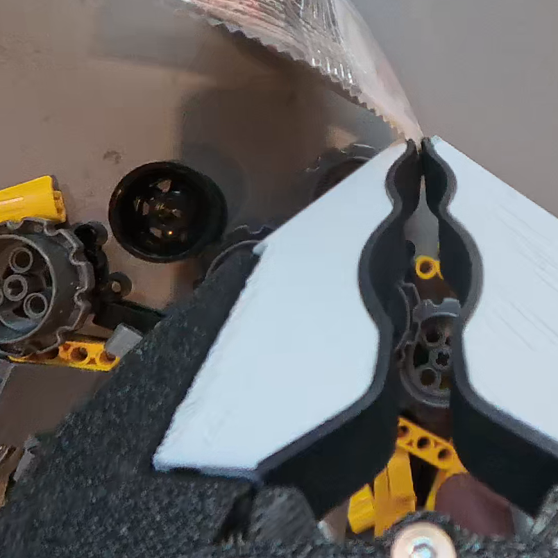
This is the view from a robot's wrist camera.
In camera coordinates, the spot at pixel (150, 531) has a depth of 67 mm.
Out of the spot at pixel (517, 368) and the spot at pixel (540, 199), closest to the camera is the spot at pixel (517, 368).
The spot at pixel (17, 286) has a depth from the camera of 192 mm.
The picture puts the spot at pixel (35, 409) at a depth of 192 mm.
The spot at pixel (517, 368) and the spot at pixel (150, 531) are 45 mm apart.
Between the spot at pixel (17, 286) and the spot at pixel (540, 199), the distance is 172 mm.
